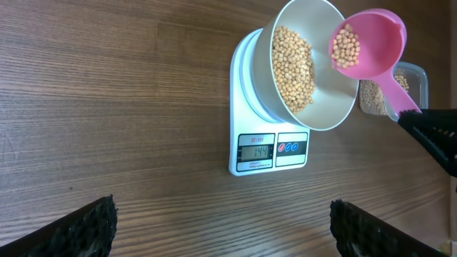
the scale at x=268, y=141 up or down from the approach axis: down
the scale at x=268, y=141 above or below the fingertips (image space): above
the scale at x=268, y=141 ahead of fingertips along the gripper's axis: 23.6 cm
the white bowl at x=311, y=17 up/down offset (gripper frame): up 7.1 cm
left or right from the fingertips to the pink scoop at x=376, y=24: right
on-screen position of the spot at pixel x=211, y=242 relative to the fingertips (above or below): below
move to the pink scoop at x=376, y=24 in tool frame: right 15.3 cm, up 6.5 cm, forward 19.0 cm
